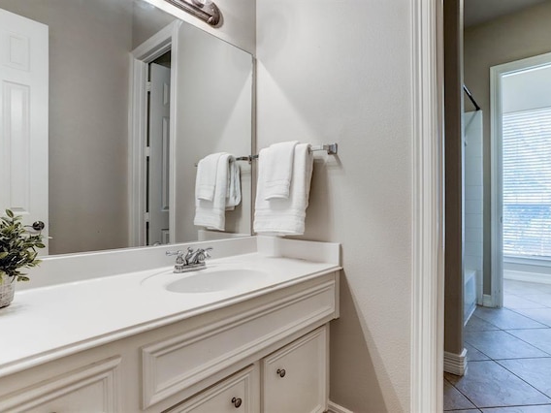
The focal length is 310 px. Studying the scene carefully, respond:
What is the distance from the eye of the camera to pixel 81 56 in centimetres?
116

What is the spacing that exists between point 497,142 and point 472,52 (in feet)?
3.18

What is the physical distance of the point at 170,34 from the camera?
1.42 m

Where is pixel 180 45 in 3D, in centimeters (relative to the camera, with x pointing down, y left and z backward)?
(-75, 44, -146)

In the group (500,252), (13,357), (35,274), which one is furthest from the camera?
(500,252)

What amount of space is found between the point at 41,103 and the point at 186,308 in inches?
33.8

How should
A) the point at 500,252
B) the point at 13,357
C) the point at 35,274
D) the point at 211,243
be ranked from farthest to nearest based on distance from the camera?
the point at 500,252 > the point at 211,243 > the point at 35,274 > the point at 13,357

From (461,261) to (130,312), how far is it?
5.69 ft

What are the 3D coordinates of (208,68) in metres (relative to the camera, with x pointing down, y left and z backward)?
(-0.70, 0.34, -1.60)

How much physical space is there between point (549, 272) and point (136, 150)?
463 cm

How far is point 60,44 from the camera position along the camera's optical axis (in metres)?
1.11

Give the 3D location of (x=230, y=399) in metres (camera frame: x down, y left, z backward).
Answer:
(0.60, 0.14, -0.98)

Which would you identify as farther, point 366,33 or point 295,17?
point 295,17

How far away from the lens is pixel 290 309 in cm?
114

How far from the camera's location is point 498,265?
292cm

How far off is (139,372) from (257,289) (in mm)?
391

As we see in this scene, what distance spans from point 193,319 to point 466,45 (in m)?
3.75

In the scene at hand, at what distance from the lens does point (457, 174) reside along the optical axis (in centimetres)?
179

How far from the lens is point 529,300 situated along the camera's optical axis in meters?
3.14

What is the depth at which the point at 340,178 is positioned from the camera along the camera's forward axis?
56.1 inches

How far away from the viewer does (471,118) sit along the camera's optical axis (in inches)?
122

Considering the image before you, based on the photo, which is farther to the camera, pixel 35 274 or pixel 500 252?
pixel 500 252
